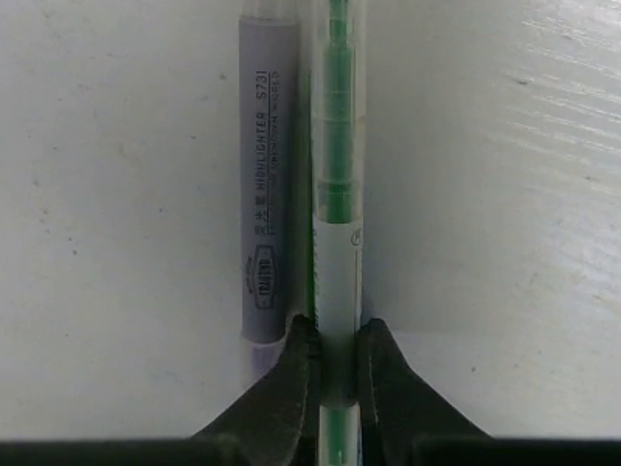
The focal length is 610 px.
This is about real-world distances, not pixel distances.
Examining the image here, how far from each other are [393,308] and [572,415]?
2.17 inches

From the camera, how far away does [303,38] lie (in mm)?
123

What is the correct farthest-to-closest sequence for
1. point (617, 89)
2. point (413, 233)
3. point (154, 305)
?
point (154, 305)
point (413, 233)
point (617, 89)

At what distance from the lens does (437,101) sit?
0.407ft

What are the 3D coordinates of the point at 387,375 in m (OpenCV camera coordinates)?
(0.013, 0.024, 0.103)

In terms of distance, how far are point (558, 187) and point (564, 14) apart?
3.5cm

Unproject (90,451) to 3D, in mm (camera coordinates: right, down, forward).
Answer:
(-12, 12, 34)

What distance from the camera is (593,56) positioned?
0.373ft

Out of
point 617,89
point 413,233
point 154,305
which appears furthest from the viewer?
point 154,305

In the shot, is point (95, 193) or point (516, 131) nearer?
point (516, 131)

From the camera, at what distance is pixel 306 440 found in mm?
78

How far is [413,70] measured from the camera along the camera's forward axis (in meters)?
0.12

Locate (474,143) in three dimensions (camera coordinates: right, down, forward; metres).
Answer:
(0.034, -0.019, 0.126)

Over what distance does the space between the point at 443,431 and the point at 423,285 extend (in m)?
0.07

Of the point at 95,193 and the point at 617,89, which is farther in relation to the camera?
the point at 95,193

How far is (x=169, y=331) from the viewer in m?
0.17

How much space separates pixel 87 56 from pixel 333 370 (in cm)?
8.8

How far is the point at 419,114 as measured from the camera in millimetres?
126

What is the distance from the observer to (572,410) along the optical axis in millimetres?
152

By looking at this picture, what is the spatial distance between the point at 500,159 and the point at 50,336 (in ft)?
0.43

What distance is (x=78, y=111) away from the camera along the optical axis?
14.2 cm

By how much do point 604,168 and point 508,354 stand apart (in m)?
0.05

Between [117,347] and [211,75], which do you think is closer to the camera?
[211,75]
